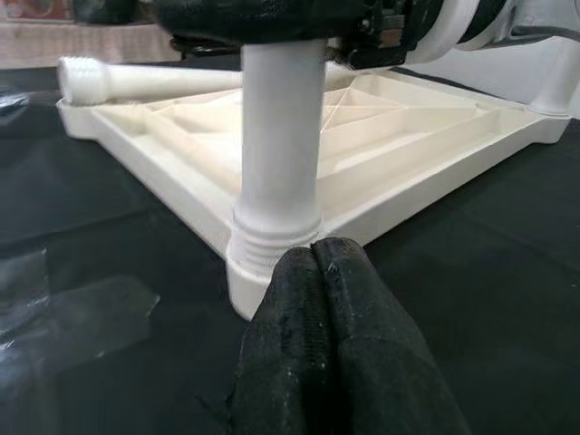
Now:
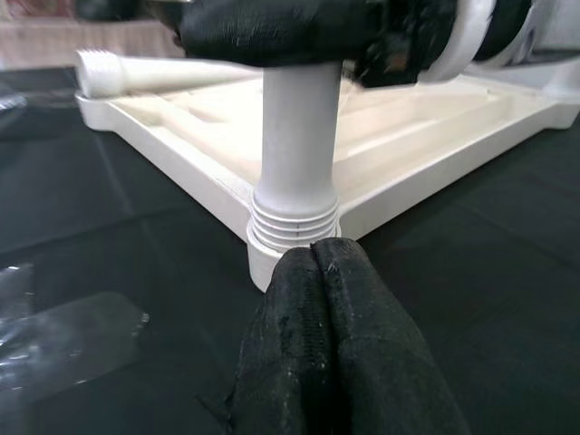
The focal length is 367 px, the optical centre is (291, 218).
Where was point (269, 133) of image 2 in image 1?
moved
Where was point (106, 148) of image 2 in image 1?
[87, 156]
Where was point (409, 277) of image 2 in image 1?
hidden
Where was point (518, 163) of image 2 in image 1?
[503, 181]
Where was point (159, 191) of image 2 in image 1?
[135, 203]
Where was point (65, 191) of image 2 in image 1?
[38, 201]
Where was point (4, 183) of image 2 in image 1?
out of view
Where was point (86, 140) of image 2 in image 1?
[67, 148]
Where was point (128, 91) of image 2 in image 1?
[112, 99]
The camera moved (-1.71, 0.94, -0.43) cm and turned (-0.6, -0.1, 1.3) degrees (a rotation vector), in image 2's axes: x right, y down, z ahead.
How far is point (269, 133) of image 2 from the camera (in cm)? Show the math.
Match in image 1: it moved, so can't triangulate
Depth by eye ≈ 15.1 cm
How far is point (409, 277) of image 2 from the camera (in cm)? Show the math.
Match in image 1: hidden, so can't triangulate
Depth by eye ≈ 20.9 cm
